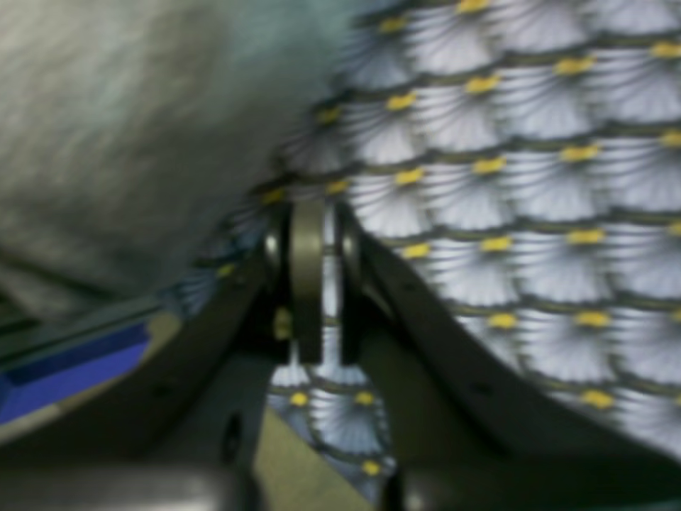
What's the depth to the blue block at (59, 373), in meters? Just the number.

0.277

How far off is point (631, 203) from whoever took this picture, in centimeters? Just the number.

12.8

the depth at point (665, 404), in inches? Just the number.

5.1

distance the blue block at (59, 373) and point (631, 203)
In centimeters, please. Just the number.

35.2

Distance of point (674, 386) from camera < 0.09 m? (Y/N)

N

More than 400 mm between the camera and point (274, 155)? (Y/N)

N

